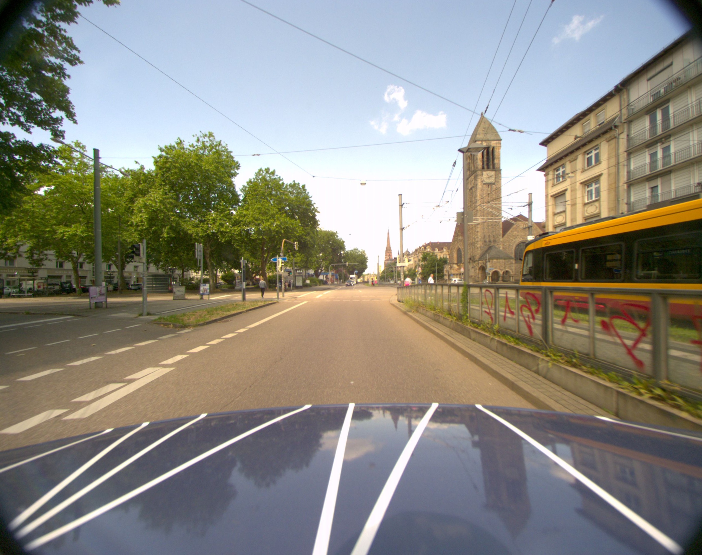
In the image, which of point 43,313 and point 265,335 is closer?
point 265,335

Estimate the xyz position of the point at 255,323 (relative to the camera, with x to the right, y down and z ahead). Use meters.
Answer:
(-3.86, 1.70, 9.82)

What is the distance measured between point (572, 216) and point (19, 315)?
45.7 meters

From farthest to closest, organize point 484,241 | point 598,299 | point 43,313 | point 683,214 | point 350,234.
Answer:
point 484,241, point 350,234, point 43,313, point 598,299, point 683,214

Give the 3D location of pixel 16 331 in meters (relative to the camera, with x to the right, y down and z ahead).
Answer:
(-12.44, 1.88, 9.13)

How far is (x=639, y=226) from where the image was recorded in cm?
730

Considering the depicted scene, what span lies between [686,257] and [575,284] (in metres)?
3.29

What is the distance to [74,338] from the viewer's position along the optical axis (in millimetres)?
7656

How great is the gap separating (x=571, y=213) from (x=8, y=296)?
217 ft

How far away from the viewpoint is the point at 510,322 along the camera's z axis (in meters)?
4.14

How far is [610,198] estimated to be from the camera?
75.7ft

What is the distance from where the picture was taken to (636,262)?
7.41m

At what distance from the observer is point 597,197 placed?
89.2ft

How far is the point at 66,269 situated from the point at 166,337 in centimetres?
7322

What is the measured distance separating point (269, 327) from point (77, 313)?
1246 centimetres

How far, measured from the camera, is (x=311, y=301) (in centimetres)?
1813

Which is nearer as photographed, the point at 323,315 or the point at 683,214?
the point at 683,214

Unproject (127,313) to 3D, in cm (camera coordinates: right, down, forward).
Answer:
(-1169, 172, 1280)

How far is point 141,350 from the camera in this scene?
6.23 metres

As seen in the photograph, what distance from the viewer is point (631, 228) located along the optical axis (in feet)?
24.6

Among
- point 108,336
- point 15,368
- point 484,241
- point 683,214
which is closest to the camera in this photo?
point 15,368

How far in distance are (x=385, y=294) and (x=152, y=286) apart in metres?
32.1

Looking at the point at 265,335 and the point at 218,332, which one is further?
the point at 218,332
